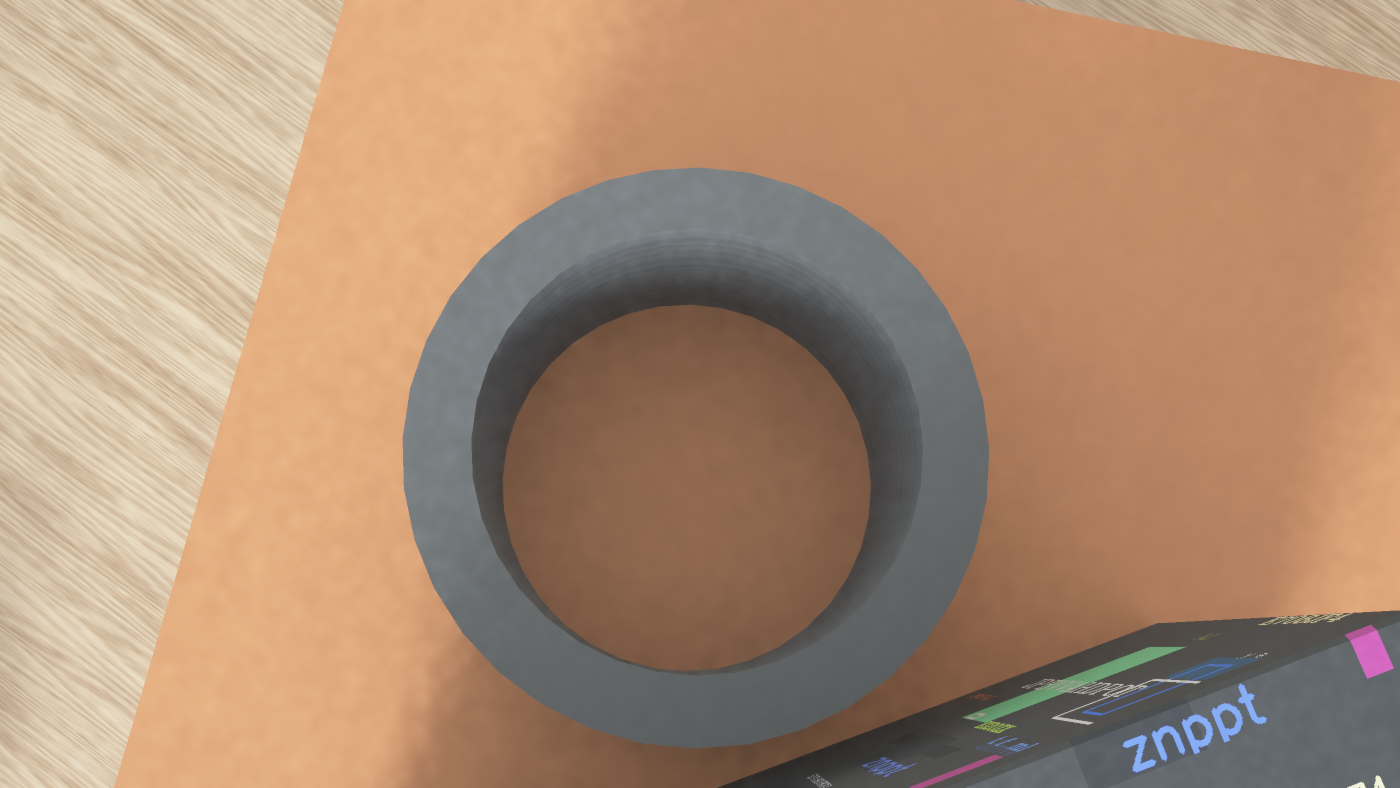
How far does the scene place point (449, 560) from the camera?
200 millimetres

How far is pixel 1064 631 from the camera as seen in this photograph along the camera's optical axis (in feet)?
0.822

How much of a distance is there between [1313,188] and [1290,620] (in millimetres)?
121

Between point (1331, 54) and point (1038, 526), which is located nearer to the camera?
point (1038, 526)

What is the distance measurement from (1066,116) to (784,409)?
9.3cm

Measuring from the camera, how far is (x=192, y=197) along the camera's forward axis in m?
0.732

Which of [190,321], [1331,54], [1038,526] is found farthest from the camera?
[1331,54]

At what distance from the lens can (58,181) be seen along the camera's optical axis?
0.730 meters

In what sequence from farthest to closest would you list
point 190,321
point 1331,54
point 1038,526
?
point 1331,54
point 190,321
point 1038,526

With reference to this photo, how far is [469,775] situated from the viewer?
0.239 meters

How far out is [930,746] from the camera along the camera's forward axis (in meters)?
0.198

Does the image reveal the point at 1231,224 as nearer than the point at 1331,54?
Yes

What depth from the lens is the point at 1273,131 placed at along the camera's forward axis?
0.905 ft

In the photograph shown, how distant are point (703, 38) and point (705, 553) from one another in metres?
0.114

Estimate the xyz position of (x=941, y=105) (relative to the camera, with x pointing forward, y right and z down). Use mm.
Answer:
(273, 54, -64)

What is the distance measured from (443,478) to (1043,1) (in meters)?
0.692

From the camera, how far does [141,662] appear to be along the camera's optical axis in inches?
26.61

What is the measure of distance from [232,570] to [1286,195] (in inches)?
9.41

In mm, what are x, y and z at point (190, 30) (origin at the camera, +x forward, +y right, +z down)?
(753, -313, -223)

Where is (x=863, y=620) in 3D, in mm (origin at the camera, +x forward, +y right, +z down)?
(202, 27, 37)

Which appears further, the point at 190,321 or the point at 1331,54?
the point at 1331,54

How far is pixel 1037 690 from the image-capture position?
0.713ft

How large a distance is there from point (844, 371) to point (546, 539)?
0.069 m
